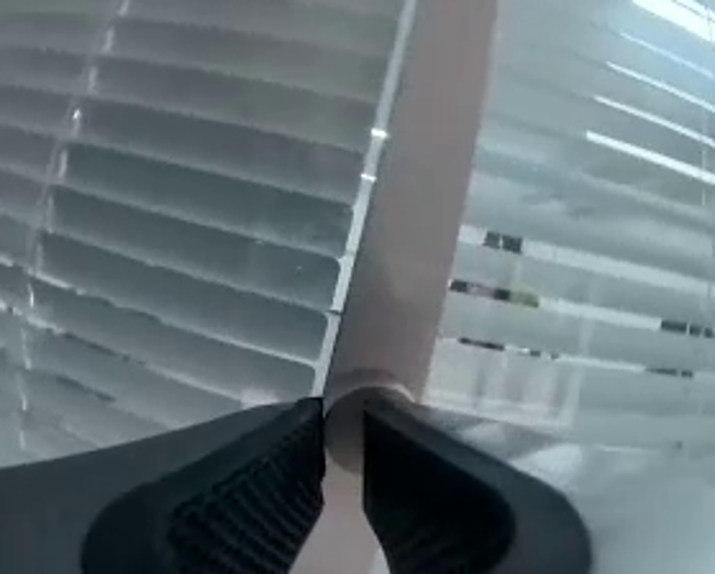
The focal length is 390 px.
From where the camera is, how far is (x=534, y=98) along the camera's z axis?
0.471 feet

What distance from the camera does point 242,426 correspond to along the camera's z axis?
9.0 centimetres

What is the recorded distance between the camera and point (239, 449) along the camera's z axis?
0.274ft

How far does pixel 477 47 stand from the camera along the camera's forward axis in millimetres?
118

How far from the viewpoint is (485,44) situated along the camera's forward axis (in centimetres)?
11.7

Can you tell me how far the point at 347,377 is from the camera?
12.2cm
